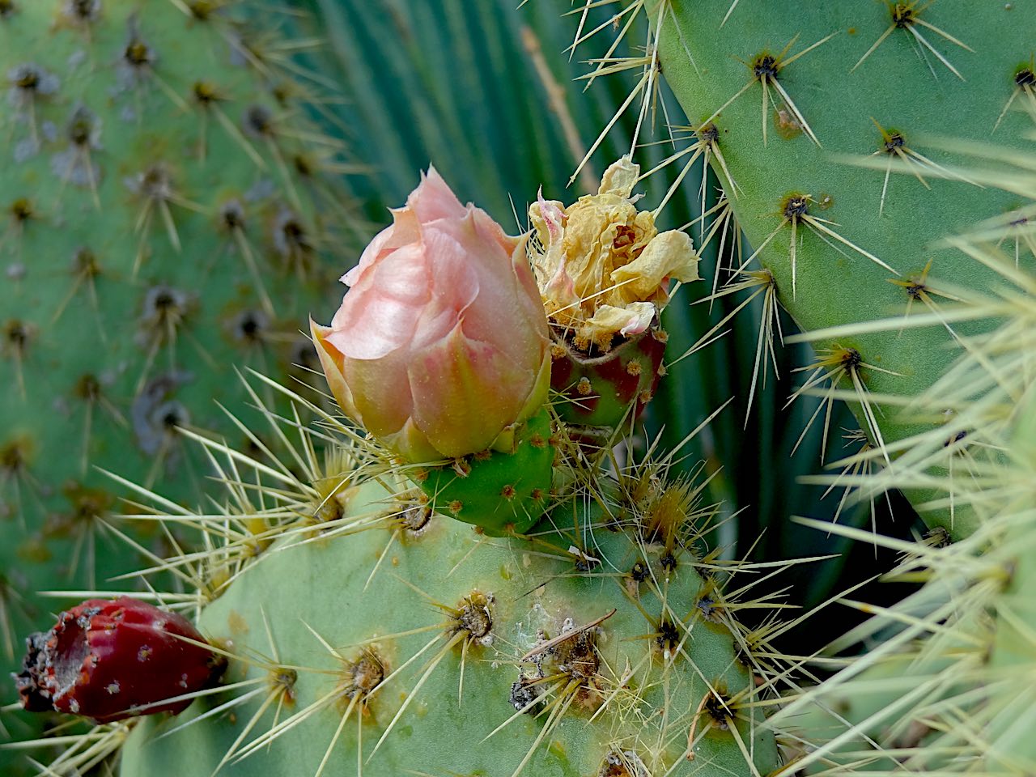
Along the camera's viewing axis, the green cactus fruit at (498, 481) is 257 millimeters out.
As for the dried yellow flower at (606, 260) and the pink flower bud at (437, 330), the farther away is the dried yellow flower.
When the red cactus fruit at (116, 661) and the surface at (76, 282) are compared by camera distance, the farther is the surface at (76, 282).
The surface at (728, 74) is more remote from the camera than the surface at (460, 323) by 58 millimeters.
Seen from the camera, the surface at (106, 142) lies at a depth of 397 millimeters.
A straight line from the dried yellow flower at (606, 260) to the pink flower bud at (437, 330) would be 49 millimeters long.
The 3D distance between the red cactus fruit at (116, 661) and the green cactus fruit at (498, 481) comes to 88 millimeters.
